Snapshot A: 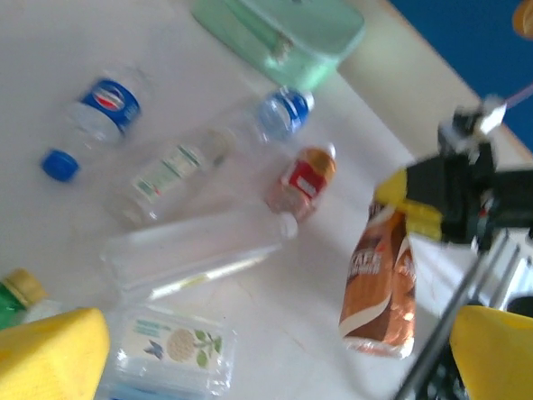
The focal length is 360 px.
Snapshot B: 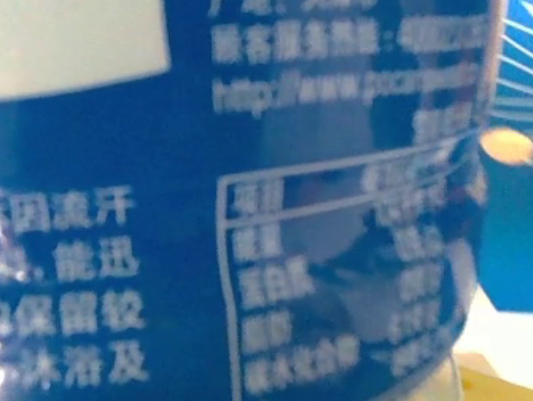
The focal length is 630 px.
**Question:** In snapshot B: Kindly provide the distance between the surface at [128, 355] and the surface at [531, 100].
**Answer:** 0.43 m

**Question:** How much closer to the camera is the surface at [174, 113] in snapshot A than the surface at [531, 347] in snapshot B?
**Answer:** 0.21 m

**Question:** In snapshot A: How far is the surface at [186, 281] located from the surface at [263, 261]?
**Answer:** 0.11 m

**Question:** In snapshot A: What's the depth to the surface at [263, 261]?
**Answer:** 0.42 m

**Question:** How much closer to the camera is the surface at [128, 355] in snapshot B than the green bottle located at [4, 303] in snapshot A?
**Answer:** 0.21 m

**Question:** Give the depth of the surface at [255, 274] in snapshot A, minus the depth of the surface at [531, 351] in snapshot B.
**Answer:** -0.28 m

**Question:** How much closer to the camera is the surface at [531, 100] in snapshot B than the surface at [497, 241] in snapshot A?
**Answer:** 0.22 m

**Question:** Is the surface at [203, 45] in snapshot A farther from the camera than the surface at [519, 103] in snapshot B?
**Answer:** Yes

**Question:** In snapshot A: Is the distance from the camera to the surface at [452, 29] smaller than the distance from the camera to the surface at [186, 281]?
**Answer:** No

